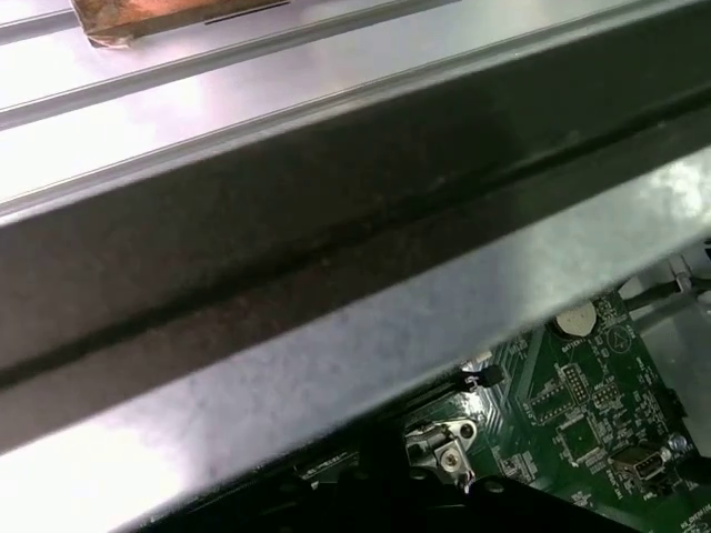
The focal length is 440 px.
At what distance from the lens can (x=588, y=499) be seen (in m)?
0.185

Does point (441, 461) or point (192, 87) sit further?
point (192, 87)

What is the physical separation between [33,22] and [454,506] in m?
0.261

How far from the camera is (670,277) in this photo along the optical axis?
0.231 metres

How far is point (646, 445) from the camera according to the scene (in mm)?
188

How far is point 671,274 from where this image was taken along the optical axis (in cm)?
23.1

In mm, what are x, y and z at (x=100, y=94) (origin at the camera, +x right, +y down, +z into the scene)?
(-118, -83, 202)

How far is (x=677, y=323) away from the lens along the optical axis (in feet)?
0.736

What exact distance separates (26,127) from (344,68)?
0.495 feet

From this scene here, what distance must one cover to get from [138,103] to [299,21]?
9.1 cm

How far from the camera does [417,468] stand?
0.375ft

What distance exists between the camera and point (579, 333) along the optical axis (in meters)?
0.191

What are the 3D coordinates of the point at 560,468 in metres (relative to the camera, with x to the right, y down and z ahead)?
(0.088, 0.083, 0.185)

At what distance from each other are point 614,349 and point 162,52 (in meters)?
0.255

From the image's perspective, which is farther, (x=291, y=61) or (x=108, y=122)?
(x=291, y=61)

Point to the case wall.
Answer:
(334, 255)

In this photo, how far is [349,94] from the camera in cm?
22.4

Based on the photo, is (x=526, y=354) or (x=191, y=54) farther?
(x=191, y=54)
